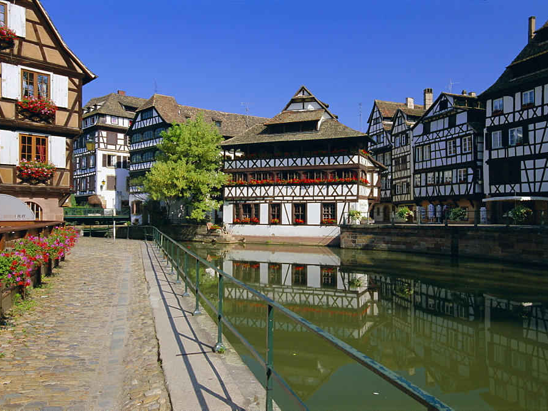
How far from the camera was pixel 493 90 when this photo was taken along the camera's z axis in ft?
103

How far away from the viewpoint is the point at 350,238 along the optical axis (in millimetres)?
31855

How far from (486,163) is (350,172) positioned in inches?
402

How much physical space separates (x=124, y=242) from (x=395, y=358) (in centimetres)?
2220

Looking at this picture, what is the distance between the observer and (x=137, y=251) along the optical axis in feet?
67.9

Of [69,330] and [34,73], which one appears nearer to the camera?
[69,330]

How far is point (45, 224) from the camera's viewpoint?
12.0 m

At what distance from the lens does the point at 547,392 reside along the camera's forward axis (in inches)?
259

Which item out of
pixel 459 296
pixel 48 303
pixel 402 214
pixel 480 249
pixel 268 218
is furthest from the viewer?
pixel 268 218

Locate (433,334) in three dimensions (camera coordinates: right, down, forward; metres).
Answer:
(3.53, 2.85, 9.44)

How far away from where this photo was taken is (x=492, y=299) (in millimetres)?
13046

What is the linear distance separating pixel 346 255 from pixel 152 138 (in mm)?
27027

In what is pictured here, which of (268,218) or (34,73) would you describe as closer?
(34,73)

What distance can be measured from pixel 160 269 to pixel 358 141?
23657mm

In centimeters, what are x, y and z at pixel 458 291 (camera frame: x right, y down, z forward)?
(623, 292, 1440)

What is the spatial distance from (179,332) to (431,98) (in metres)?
48.0

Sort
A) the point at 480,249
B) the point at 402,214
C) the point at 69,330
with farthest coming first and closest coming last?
the point at 402,214
the point at 480,249
the point at 69,330

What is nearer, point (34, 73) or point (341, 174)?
point (34, 73)

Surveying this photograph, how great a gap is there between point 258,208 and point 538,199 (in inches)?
825

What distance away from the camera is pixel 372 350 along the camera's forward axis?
8.09 m

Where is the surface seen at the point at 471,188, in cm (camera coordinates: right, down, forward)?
(1579, -139, 3400)

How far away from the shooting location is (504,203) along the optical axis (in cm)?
3140

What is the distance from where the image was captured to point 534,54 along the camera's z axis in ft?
97.2
